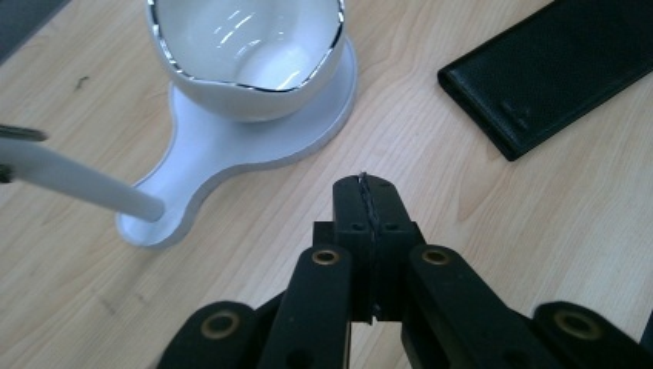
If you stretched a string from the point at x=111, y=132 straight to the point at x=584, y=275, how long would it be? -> The distance is about 39.9 centimetres.
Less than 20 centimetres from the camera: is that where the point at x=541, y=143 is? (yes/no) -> No
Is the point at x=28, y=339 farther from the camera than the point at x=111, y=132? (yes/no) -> No
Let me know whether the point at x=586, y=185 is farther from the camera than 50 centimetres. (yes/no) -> No
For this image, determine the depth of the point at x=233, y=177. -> The depth is 27.9 centimetres.
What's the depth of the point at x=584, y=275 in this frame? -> The depth is 22.6 centimetres.
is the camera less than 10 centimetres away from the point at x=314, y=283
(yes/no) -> Yes
